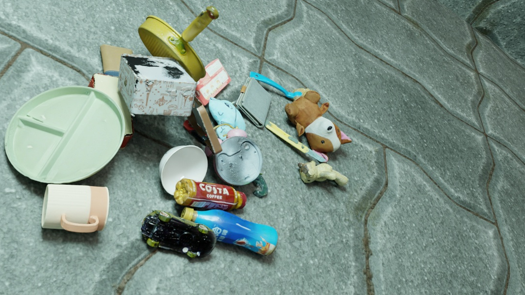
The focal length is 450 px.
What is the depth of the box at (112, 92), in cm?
99.1
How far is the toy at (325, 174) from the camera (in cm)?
122.5
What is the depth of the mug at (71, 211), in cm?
81.1
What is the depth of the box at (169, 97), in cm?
97.5
